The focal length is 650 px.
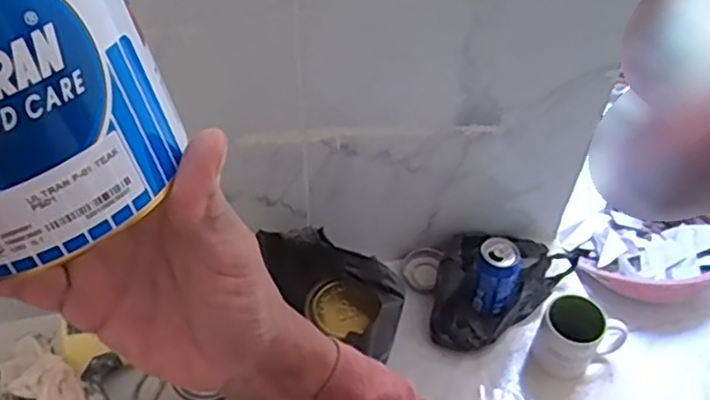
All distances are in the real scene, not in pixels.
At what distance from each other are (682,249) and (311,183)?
1.332 meters

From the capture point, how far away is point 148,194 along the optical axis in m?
0.232

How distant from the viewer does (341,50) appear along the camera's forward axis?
2.934 feet

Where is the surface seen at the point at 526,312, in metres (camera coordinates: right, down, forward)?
(0.252, 0.165, 0.969)

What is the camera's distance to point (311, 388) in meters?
0.329

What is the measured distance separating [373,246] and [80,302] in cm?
71.2

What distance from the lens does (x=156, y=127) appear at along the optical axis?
0.236m

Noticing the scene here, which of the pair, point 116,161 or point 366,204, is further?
point 366,204

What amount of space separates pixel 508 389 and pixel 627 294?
106.2cm

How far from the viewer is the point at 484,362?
926mm

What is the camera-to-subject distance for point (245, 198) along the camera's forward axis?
0.867m

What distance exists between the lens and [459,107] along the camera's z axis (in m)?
0.839

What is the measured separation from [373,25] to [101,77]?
2.184 ft

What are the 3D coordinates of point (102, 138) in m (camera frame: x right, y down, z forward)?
(-0.083, -0.020, 0.213)

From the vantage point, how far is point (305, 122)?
800 millimetres

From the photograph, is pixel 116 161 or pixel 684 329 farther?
pixel 684 329

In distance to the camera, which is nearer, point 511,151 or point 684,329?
point 511,151

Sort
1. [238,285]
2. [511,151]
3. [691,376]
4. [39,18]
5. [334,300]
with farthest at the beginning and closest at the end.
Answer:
[691,376] > [511,151] > [334,300] > [238,285] > [39,18]

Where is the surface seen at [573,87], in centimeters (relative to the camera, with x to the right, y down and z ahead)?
(29.9, -15.4, 90.0)

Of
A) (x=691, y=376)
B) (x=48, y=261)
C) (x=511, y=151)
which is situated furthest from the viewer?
(x=691, y=376)

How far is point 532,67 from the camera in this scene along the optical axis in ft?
2.917

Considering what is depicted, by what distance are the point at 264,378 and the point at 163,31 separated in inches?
17.86
